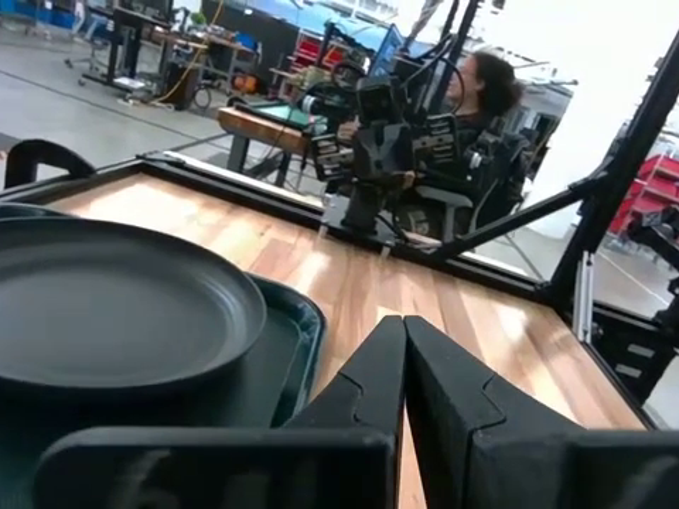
Determine whether the spot at pixel (20,160) or the spot at pixel (109,54) is closer to the camera.
=> The spot at pixel (20,160)
0.75 m — is the spot at pixel (248,142) closer than that to the camera? Return a boolean.
=> False
Find the distance between the spot at pixel (186,103) and the camera. Give it in metres.
=> 5.54 m
